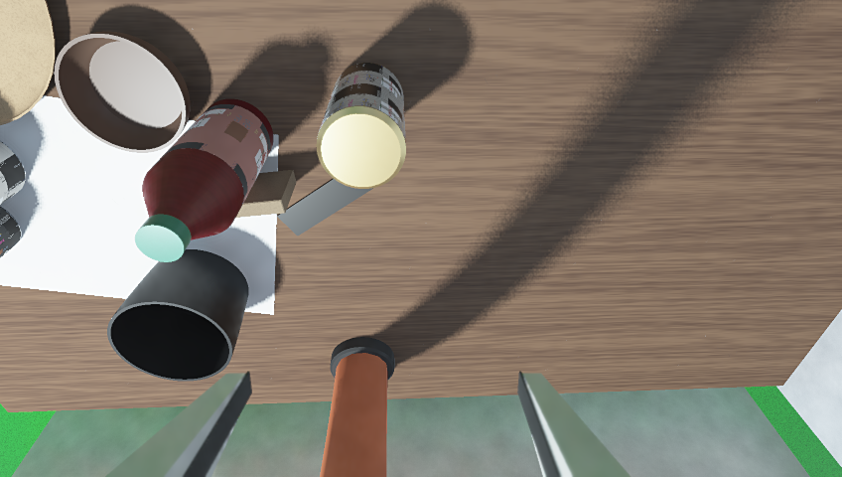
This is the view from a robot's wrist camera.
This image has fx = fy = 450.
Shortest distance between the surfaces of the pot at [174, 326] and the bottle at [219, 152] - 12 cm
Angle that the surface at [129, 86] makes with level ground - 0 degrees
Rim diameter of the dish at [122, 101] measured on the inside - 10 cm
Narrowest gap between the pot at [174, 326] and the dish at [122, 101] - 13 cm
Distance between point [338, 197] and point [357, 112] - 18 cm
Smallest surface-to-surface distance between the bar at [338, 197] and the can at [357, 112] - 4 cm
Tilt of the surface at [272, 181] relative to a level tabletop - 90 degrees
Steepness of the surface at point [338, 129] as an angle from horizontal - 0 degrees
